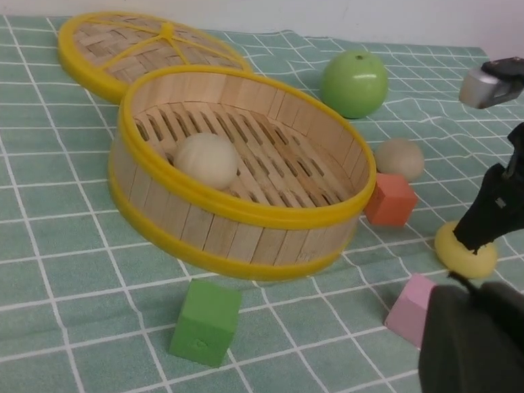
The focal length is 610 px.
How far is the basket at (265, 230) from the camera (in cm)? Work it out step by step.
Physical size ≈ 19.4 cm
Edges: (117, 136), (361, 212)
Size in the image = sqrt((361 - 117)^2 + (212 - 136)^2) = 256 px
Distance = focal length * physical size / size in the image = 610 * 19.4 / 256 = 46.2 cm
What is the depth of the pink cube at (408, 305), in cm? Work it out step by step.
Physical size ≈ 4.6 cm
Edges: (402, 337), (416, 274)
Size in the image = sqrt((416 - 402)^2 + (337 - 274)^2) = 65 px
Distance = focal length * physical size / size in the image = 610 * 4.6 / 65 = 43.2 cm
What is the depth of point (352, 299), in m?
0.464
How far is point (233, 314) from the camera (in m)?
0.372
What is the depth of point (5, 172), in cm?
47.0
